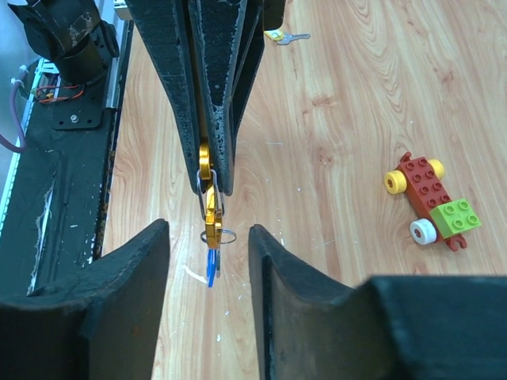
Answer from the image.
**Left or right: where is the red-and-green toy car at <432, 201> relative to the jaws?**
right

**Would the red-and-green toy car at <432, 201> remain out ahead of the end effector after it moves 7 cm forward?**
Yes

